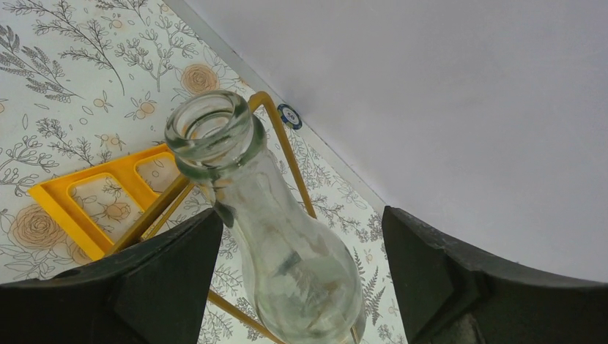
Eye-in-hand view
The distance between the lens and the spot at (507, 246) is thirty-six centimetres.
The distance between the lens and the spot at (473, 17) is twenty-one centimetres.
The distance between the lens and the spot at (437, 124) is twenty-nine centimetres.
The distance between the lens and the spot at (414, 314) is eleven centimetres.
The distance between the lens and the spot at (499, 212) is thirty-three centimetres.
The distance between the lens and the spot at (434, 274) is nine centimetres.
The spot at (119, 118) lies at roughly thirty-one centimetres from the camera.
